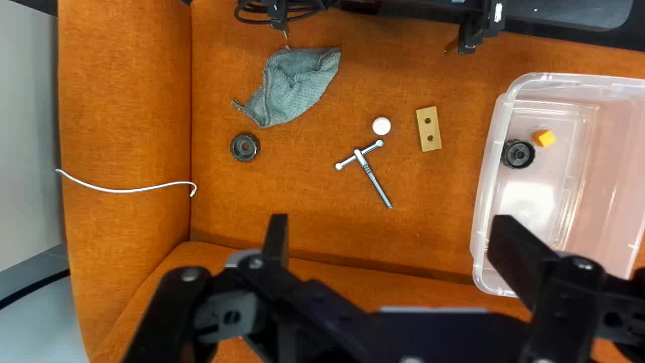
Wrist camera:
Checking: how far is the spot at (56, 20) from my camera right now?
Answer: ~67.3 cm.
Given 200 cm, is the spot at (453, 150) nearer the camera than that? Answer yes or no.
Answer: Yes.
Which has the lower depth value, the spot at (608, 311) or the spot at (71, 17)?
Answer: The spot at (608, 311).
Camera-to-spot at (156, 259) range?
Answer: ~78.1 cm.
How far do you reckon the spot at (70, 310) is from the spot at (71, 17)?
Answer: ~62.4 cm.
Camera distance of the spot at (70, 310)?
Answer: ~83.8 cm.
Report the depth value at the spot at (346, 244).
Answer: ~84.2 cm.
